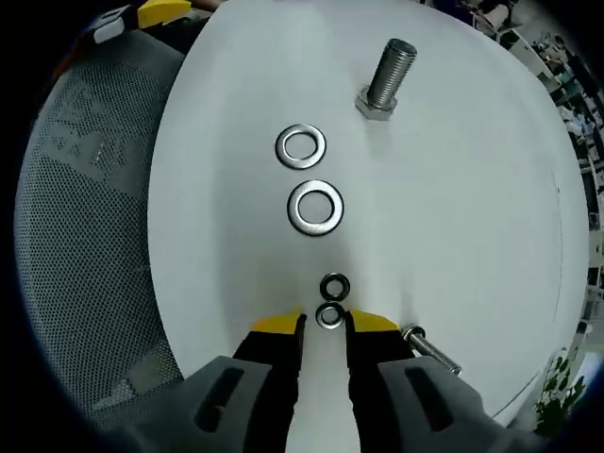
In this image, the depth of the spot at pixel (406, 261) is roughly 12.5 centimeters.
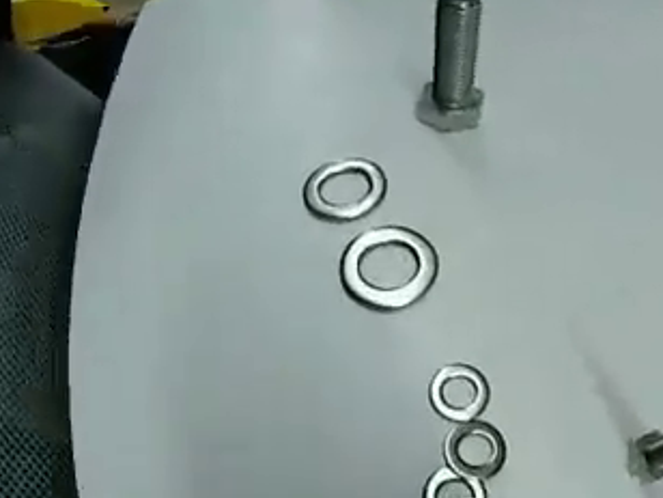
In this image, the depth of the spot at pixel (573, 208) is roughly 17.1 centimeters.
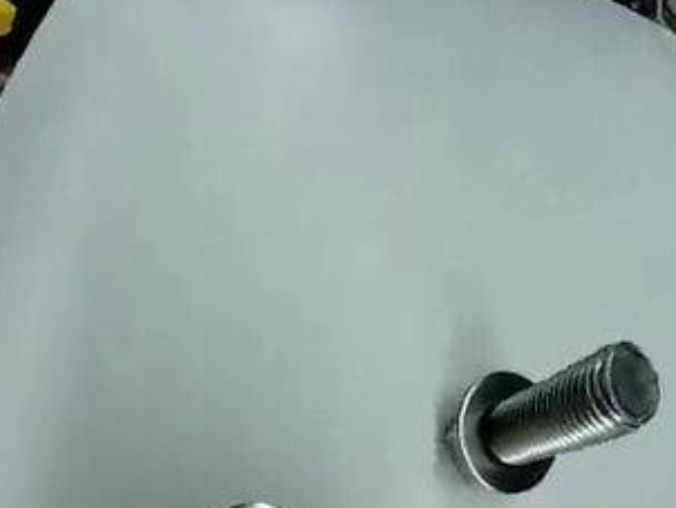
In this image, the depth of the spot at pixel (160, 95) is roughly 19.5 centimeters.
